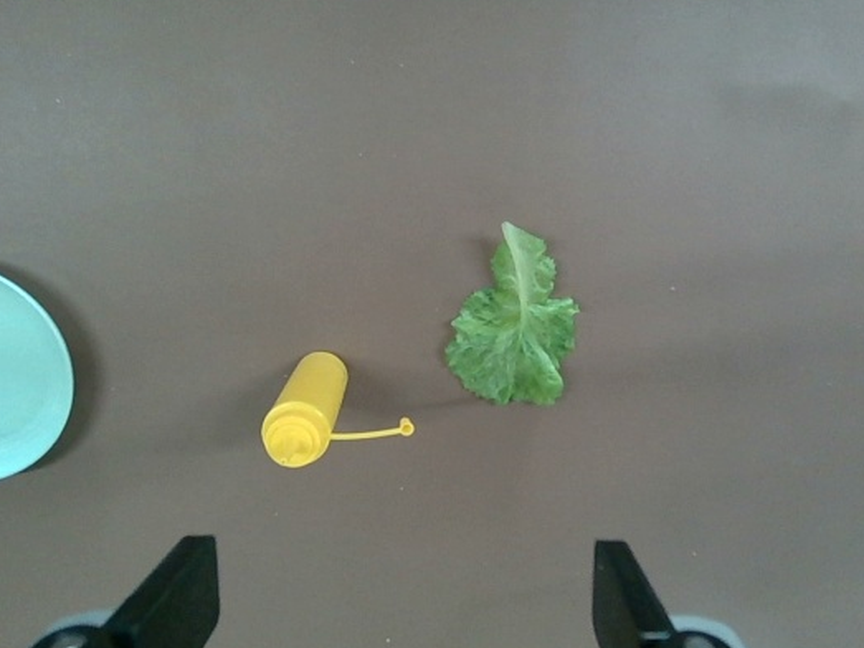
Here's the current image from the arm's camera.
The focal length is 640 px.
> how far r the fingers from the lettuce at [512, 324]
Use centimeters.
41.4 cm
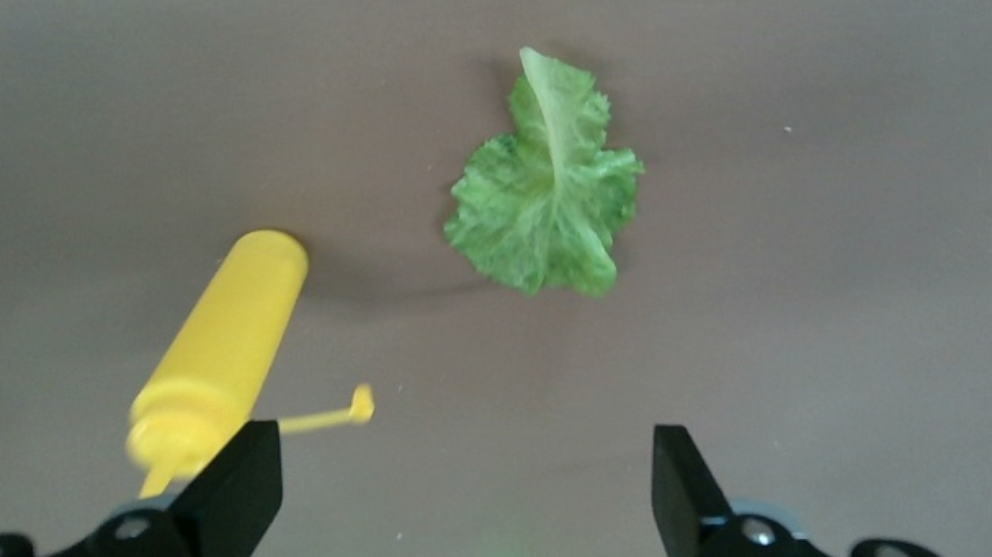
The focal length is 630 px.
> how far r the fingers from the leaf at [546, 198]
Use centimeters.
22.1 cm
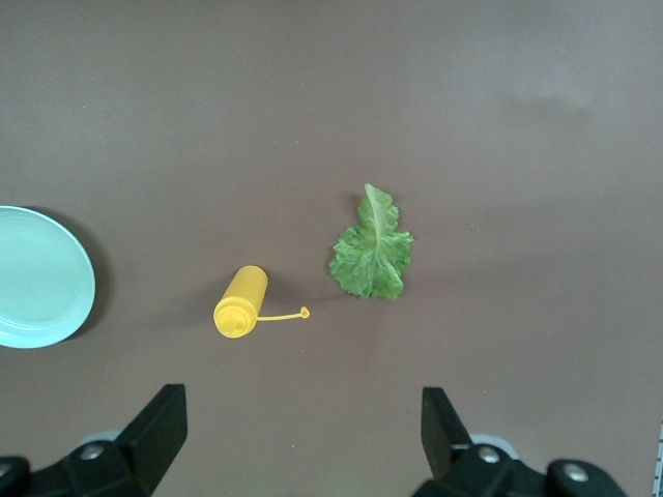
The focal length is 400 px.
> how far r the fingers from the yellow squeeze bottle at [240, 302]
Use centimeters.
28.8 cm
